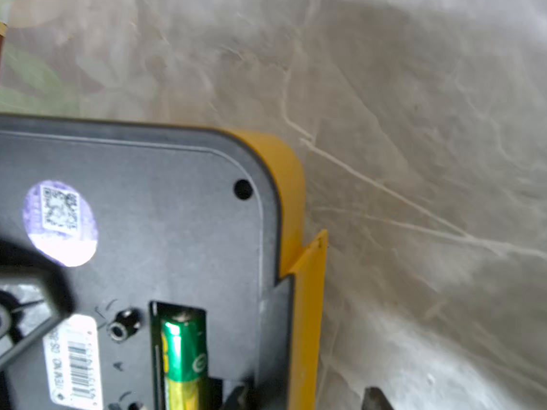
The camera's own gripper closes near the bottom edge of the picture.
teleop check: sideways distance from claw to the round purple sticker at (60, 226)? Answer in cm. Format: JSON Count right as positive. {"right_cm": -6.8}
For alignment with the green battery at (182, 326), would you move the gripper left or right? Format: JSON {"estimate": "left"}
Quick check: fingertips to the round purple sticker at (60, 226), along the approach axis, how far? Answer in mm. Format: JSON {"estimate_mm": 16}
